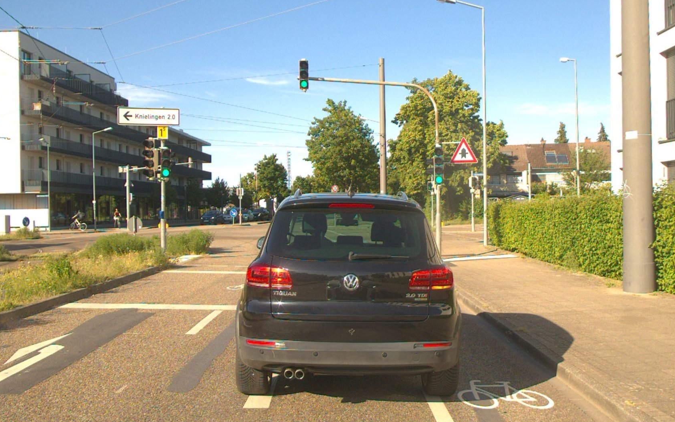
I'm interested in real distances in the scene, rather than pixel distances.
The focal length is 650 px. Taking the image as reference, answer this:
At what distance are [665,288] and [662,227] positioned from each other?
108 cm

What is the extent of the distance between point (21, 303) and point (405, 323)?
7234mm

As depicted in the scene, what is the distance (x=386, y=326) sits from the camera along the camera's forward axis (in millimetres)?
4800

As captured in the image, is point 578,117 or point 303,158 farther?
point 303,158

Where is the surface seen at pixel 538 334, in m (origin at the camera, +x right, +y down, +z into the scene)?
(2.32, 1.37, 7.43)

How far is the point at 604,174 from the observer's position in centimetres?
6074

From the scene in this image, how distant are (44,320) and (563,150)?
2836 inches

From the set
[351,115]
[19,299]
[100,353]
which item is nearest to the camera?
[100,353]

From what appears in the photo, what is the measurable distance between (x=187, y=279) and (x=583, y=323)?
873 cm

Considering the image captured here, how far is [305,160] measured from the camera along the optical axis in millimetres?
70009

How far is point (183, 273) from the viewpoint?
1542 centimetres

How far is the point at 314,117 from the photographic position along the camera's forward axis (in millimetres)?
68852

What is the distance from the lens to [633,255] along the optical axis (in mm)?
10620

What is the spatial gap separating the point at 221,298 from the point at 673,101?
1322cm

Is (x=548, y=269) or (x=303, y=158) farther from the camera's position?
(x=303, y=158)

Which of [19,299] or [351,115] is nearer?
[19,299]

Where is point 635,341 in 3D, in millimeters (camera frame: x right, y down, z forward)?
(3206, 1339, 6870)

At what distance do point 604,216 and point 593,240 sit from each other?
0.71 meters

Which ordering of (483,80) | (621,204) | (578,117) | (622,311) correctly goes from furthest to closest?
(578,117)
(483,80)
(621,204)
(622,311)

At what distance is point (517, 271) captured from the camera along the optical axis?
14529 millimetres

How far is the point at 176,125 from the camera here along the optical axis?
1953 centimetres

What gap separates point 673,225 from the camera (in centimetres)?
1045

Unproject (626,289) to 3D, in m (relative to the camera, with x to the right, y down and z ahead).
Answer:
(4.95, 1.28, 10.96)
